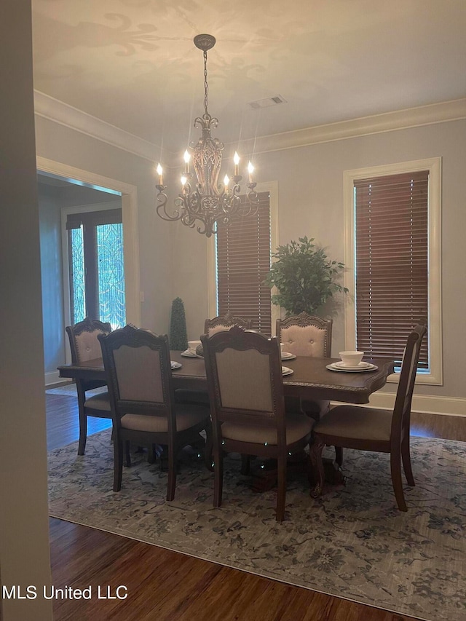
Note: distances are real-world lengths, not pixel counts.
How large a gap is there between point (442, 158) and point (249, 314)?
2697 mm

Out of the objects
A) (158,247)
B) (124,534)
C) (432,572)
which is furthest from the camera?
(158,247)

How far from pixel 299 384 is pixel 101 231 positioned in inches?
211

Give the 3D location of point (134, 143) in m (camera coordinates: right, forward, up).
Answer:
(-1.13, 5.27, 1.92)

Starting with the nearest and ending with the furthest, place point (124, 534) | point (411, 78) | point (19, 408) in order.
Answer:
1. point (19, 408)
2. point (124, 534)
3. point (411, 78)

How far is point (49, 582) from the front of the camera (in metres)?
1.22

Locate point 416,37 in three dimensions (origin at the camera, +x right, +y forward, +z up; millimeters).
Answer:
(1323, 3301, 1964)

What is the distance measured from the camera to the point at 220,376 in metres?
2.68

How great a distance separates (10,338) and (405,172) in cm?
465

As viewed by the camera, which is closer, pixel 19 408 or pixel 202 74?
pixel 19 408

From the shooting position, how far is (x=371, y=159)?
4.98m

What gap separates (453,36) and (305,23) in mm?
1131

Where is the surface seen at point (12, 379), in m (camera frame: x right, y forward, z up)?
(-0.54, 1.12, -0.17)

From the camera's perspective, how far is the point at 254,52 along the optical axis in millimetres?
3443

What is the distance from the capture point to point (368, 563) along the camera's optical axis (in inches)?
84.3

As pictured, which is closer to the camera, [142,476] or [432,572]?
[432,572]

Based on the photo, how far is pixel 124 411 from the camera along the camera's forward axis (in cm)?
299

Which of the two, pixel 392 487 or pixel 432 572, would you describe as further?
pixel 392 487

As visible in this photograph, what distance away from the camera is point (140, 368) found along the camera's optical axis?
286 centimetres

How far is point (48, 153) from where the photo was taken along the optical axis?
4.24 m

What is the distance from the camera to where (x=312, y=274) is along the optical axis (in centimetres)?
487

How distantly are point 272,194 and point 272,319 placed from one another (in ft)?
4.90

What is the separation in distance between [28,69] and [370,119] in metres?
4.46
